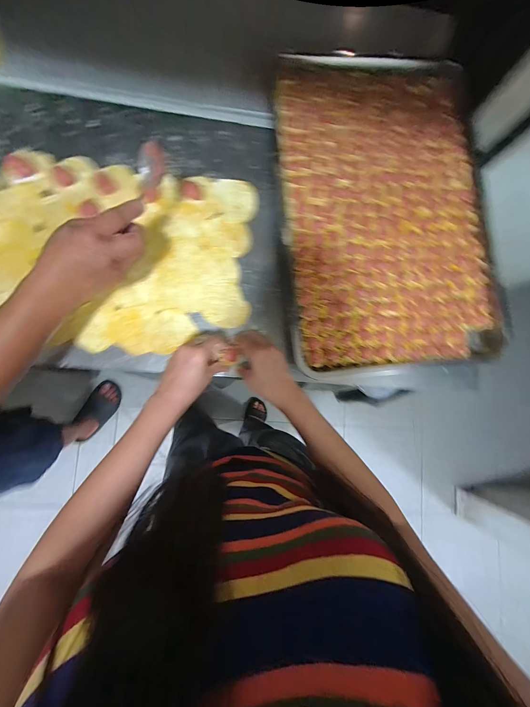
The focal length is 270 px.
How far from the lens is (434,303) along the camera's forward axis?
0.496 meters

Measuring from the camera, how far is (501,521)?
47.18 inches

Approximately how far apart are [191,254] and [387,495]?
48.1 centimetres

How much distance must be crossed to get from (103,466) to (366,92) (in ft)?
2.463

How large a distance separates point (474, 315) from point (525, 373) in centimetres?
130.1

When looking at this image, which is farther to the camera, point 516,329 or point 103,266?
point 516,329

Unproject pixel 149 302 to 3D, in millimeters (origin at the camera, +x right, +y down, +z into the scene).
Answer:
(-198, -88, 468)

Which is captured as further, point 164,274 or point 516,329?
point 516,329

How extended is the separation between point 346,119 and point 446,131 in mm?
199

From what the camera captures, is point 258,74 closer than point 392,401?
Yes

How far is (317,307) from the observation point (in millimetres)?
466

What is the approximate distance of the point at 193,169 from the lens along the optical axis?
0.497 metres

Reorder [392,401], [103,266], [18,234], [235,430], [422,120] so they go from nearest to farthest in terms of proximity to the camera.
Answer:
[103,266], [18,234], [422,120], [235,430], [392,401]

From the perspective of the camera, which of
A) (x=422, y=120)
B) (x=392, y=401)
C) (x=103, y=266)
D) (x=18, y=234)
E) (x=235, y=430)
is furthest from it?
(x=392, y=401)

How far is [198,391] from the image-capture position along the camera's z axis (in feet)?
1.276

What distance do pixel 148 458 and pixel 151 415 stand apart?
0.055 m

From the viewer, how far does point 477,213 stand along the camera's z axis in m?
0.504

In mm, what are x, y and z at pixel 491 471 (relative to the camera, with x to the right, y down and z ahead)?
(1106, 579, 1327)

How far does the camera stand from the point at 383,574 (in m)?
0.175

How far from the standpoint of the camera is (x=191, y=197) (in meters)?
0.494

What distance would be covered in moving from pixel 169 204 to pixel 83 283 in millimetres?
235

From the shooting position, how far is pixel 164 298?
473mm

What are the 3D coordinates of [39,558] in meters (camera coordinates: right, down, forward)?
(-0.221, 0.200, 0.266)
